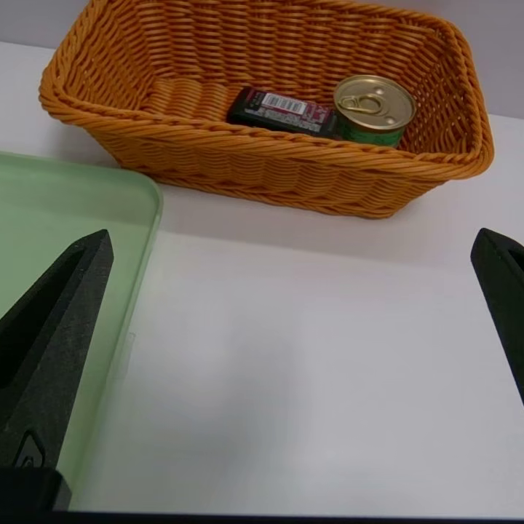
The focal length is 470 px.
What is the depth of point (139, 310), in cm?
30.8
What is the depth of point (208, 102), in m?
0.418
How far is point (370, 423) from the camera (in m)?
0.278
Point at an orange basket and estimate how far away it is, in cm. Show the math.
Position in the image: (260, 157)
Edge pixels: (51, 60), (491, 132)
Apparent span = √((491 − 51)² + (132 − 60)²) = 446 px
Physical span ≈ 29.3 cm
Distance = focal length × physical span ÷ apparent span = 470 × 29.3 ÷ 446 = 30.9 cm
